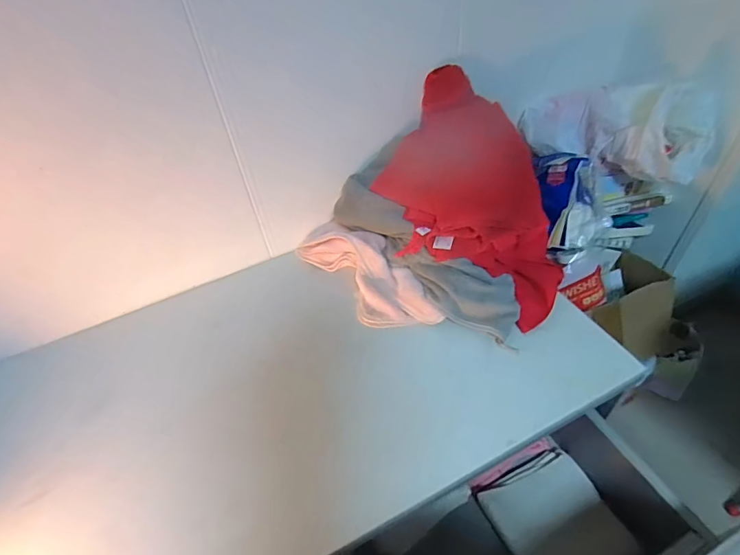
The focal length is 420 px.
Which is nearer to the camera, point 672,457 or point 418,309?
point 418,309

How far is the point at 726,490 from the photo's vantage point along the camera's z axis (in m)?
0.89

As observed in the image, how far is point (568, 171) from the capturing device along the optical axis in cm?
73.2

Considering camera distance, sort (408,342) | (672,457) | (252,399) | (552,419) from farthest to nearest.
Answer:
(672,457)
(252,399)
(408,342)
(552,419)

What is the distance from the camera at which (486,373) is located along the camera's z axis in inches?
23.62

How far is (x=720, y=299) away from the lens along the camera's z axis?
3.482ft

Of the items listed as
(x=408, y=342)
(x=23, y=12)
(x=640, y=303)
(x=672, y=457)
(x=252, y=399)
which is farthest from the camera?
(x=672, y=457)

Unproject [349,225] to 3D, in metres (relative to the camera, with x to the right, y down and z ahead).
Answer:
(-0.037, -0.092, 0.751)

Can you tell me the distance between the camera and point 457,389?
1.920 feet

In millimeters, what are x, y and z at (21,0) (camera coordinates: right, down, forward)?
(-345, -275, 419)

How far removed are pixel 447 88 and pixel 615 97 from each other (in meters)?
0.33

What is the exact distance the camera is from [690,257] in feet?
3.58

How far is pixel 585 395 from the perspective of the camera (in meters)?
0.57

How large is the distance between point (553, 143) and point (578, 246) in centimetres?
22.7

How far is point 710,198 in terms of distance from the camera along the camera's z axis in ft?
2.70

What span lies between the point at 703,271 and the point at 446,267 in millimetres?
833

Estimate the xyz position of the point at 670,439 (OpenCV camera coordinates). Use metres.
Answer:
(0.704, 0.378, 0.990)

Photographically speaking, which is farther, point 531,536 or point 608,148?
point 608,148

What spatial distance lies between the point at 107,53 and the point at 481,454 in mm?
702

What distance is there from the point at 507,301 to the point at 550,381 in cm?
13.0

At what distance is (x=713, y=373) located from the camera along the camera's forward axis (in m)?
1.03

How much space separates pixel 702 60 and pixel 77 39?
93.4 centimetres

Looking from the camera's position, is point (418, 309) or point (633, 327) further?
point (633, 327)
